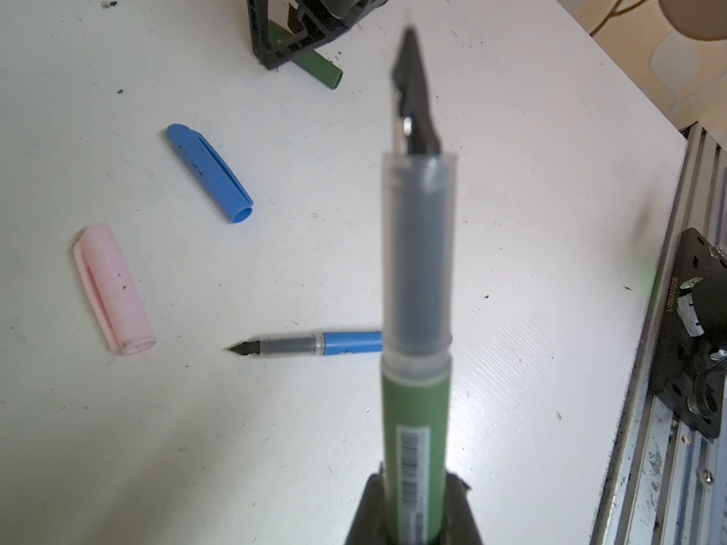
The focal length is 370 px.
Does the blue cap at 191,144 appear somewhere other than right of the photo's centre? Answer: yes
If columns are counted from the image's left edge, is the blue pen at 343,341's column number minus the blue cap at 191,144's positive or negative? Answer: positive
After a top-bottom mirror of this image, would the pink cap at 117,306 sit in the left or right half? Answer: left
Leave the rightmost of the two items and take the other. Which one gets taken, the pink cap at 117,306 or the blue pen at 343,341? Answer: the pink cap
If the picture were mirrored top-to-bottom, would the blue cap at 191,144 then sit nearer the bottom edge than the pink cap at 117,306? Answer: yes
